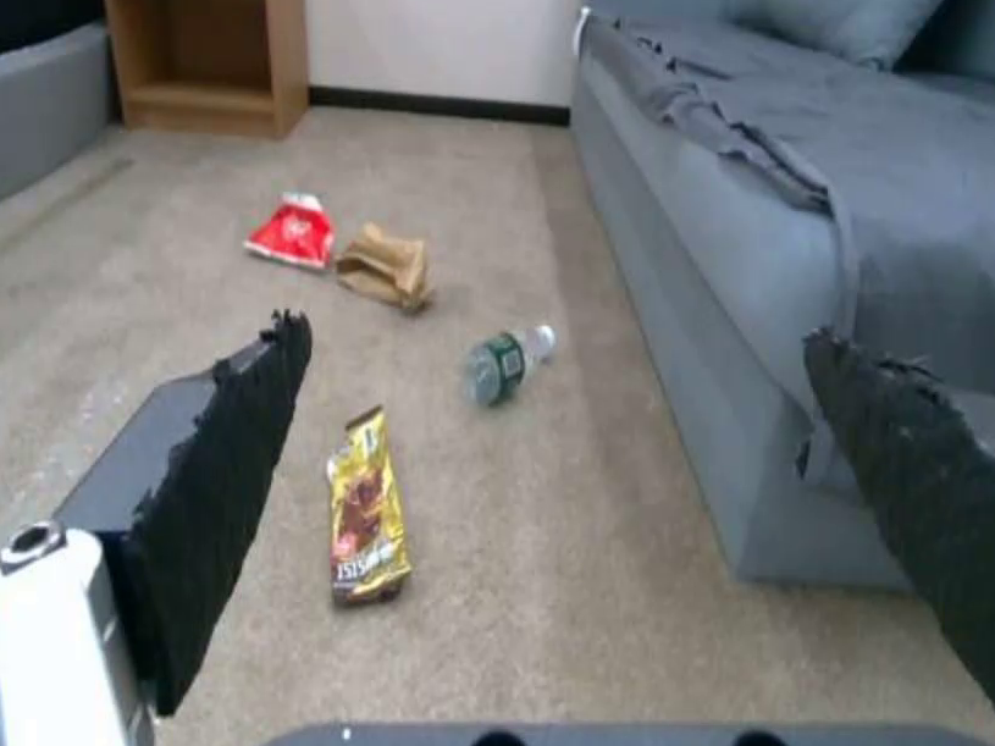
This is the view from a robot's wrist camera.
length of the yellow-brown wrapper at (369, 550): 19.8 cm
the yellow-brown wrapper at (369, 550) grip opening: 7.2 cm
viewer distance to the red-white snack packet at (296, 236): 105.0 cm
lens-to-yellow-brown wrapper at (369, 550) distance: 59.7 cm
